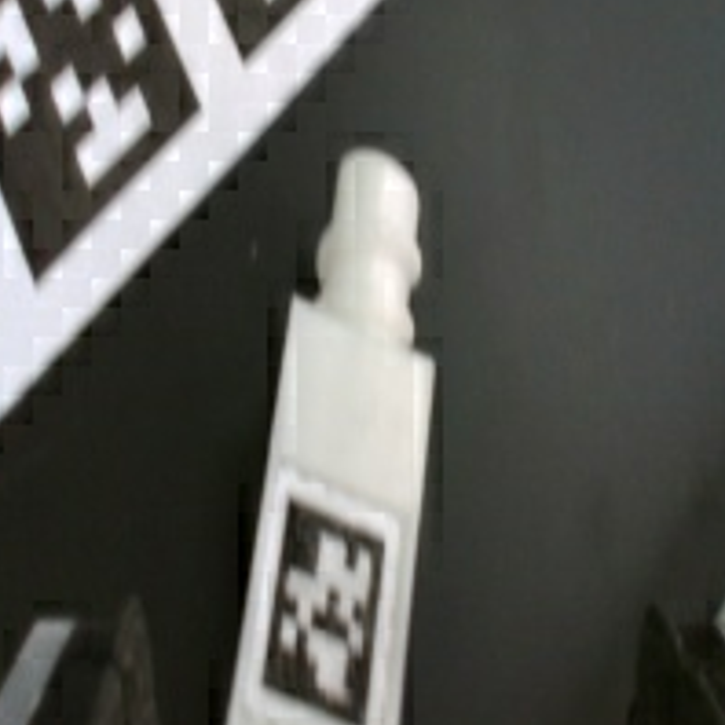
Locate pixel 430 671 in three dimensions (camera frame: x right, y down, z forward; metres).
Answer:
(0.016, 0.041, 0.138)

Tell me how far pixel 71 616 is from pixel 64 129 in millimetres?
69

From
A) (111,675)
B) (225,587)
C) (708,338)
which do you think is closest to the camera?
(111,675)

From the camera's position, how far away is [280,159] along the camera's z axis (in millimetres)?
154

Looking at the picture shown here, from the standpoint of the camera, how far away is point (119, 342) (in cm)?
14.1

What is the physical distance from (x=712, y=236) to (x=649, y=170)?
0.81 inches

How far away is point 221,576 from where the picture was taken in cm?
13.6

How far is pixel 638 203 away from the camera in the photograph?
0.543 ft

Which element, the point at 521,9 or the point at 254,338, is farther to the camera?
the point at 521,9

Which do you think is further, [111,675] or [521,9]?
[521,9]

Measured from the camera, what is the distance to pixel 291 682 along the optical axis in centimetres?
10.6

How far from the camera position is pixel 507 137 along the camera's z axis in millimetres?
163

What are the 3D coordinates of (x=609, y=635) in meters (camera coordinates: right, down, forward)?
(0.062, 0.038, 0.145)

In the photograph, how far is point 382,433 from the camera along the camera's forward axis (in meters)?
0.115

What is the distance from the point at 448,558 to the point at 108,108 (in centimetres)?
10.9

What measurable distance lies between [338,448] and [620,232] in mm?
97

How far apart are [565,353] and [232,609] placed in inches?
3.68

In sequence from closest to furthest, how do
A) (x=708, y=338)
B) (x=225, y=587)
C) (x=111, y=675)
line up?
(x=111, y=675)
(x=225, y=587)
(x=708, y=338)

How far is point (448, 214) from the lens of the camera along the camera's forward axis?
6.20 inches

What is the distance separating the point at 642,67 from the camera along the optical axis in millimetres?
173

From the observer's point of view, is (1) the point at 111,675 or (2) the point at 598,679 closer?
(1) the point at 111,675

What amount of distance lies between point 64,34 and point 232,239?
54 mm

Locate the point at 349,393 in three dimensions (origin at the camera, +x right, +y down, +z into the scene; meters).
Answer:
(-0.003, 0.004, 0.115)
